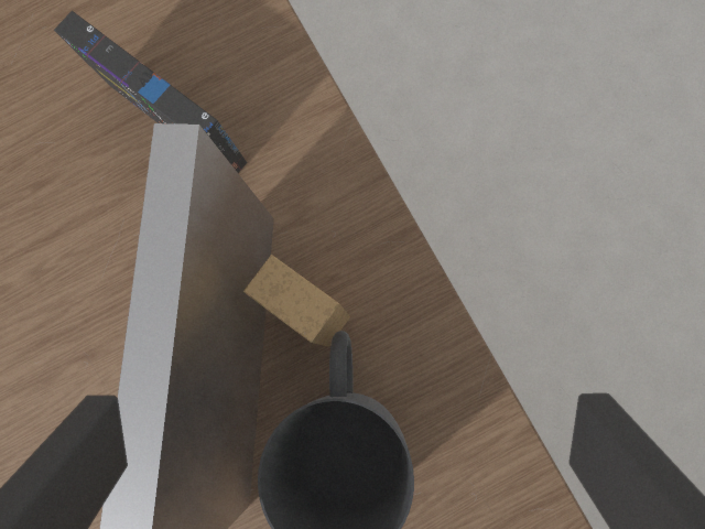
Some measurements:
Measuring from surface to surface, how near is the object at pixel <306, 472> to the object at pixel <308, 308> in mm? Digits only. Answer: 4
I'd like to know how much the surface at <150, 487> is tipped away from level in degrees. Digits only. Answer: 2
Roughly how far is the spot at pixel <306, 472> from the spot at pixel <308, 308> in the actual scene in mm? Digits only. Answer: 136
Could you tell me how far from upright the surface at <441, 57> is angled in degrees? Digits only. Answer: 90
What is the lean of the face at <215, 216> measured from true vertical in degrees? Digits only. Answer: 0
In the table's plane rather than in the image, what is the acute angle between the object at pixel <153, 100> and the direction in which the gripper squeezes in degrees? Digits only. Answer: 39
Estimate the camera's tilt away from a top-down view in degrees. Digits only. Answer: 11
